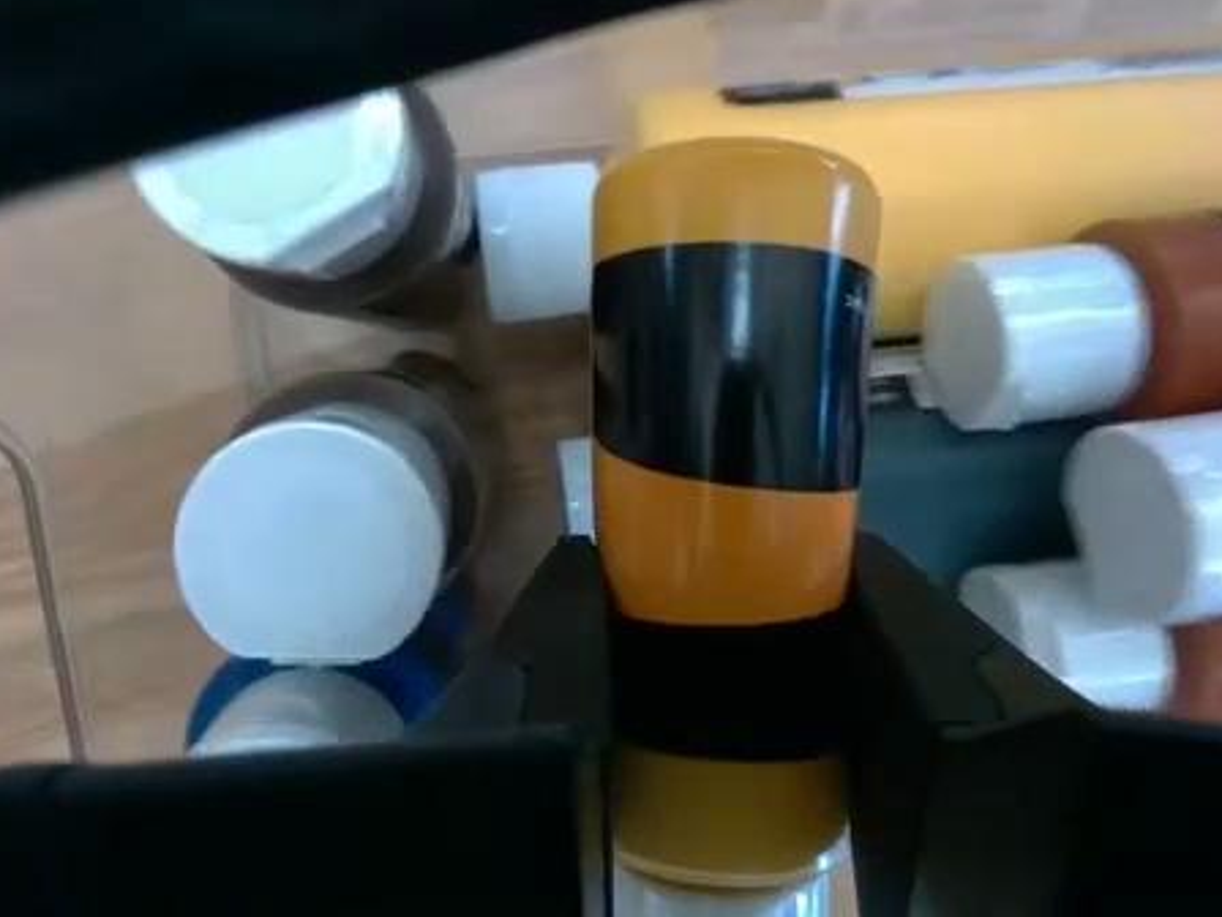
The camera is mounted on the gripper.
Q1. Give three numbers, x, y, z, in cm: the position of the big yellow bottle relative to the camera, with axes x right, y down, z forward.
A1. (6.2, -4.5, 14.0)

Q2. Please state where the yellow-and-black banded tube is relative to the camera as three numbers (x, y, z) in cm, using axes x right, y down, z forward.
A2. (1.0, -2.0, 8.3)

